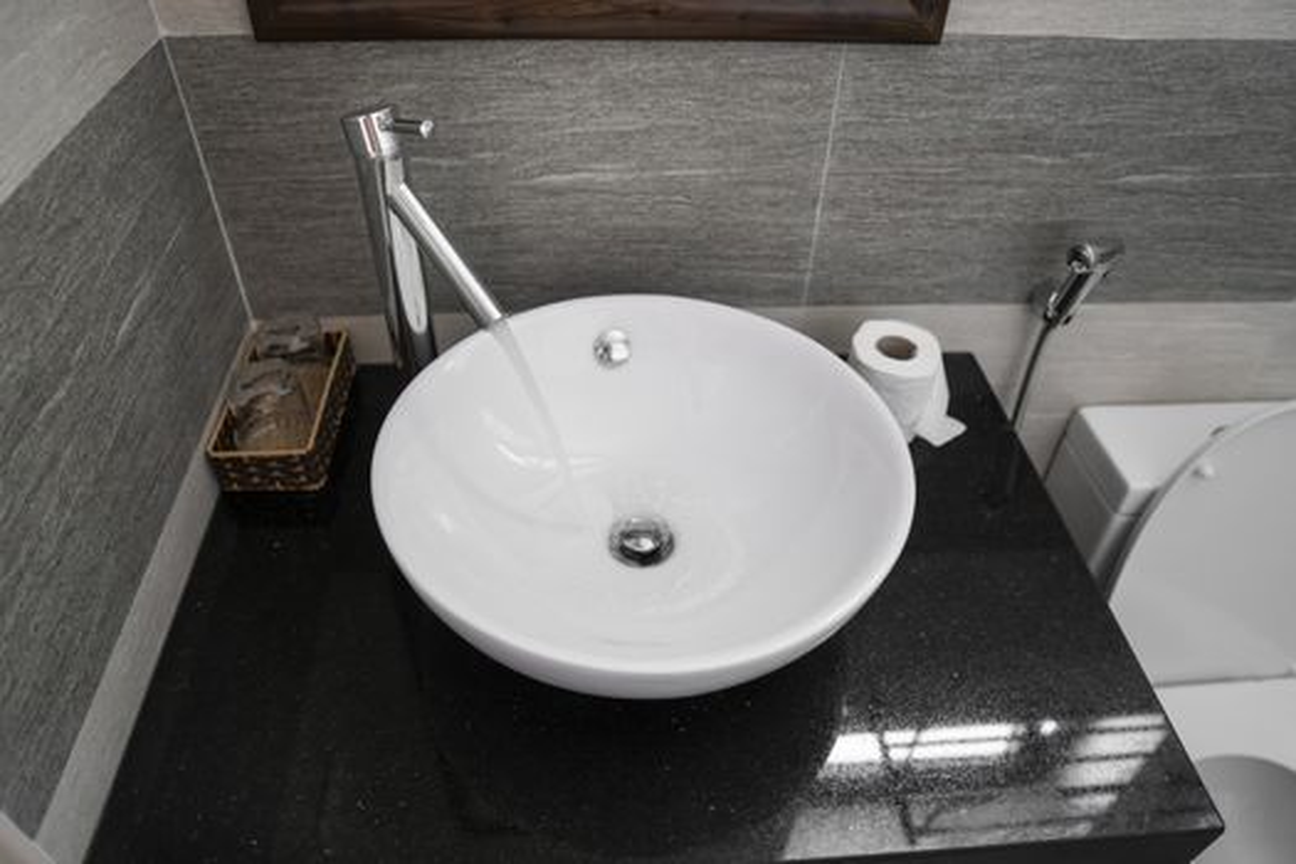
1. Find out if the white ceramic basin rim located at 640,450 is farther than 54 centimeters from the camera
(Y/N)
Y
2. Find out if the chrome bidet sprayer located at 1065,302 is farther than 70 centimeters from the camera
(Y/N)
Y
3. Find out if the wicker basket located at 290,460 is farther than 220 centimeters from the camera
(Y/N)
N
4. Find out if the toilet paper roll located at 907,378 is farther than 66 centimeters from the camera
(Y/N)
Y
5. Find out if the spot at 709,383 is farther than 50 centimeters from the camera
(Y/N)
Y
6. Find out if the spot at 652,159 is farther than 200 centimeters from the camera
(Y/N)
N
